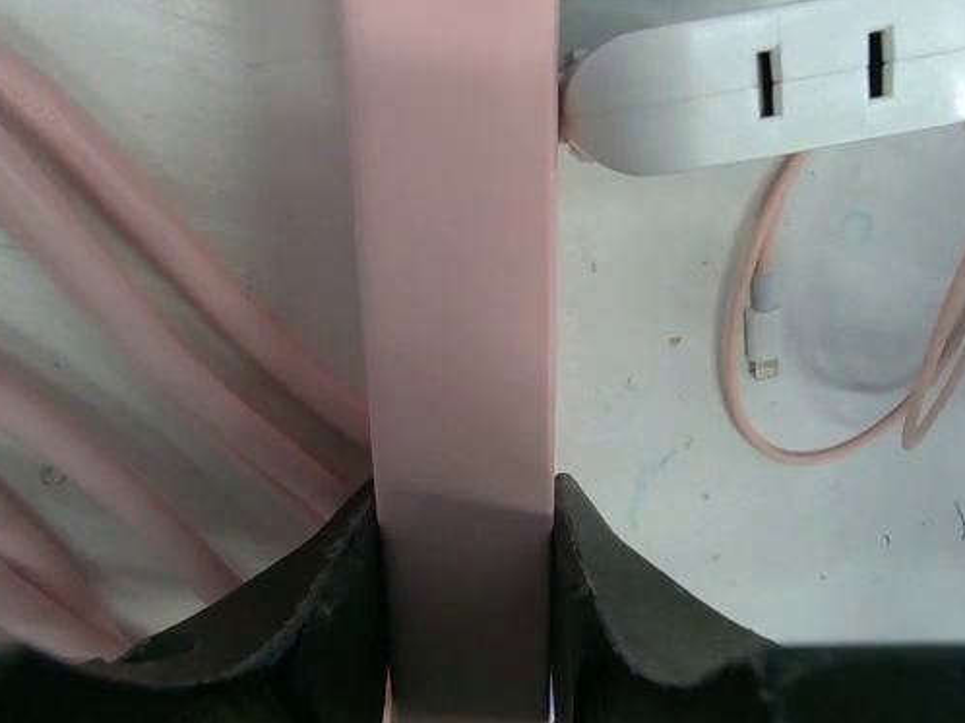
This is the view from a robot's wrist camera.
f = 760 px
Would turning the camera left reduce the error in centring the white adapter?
No.
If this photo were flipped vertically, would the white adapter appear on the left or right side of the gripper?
Right.
